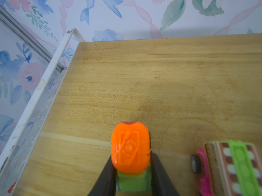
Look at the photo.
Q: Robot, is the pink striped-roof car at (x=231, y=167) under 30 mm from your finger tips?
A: No
